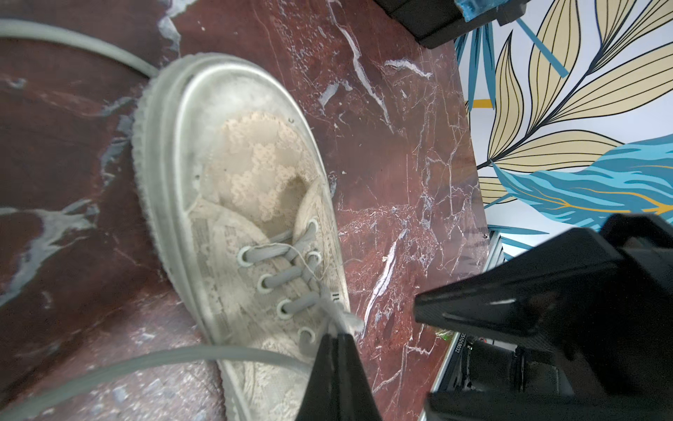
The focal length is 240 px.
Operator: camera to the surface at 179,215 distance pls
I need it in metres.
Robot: 0.094 m
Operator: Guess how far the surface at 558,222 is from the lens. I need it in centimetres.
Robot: 49.1 cm
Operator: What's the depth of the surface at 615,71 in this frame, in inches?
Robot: 14.3 in
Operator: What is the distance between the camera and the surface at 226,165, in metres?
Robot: 0.108 m
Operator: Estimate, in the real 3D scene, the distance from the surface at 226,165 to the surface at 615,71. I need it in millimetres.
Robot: 574 mm
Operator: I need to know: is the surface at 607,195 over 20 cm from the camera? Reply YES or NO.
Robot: YES
